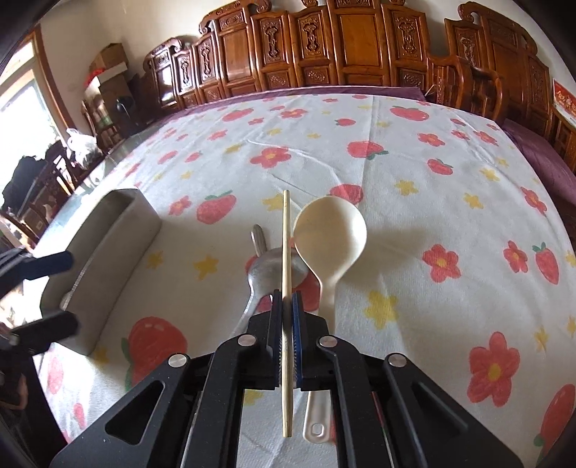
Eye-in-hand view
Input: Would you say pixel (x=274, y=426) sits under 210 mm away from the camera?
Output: yes
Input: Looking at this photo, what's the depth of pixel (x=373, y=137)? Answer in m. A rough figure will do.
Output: ~0.27 m
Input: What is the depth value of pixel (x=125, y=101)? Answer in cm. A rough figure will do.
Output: ~116 cm
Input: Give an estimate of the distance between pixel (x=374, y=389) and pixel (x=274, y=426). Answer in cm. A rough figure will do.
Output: ~8 cm
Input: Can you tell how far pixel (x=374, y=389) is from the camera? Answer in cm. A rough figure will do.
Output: ~6 cm
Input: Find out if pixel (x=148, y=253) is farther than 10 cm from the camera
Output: yes
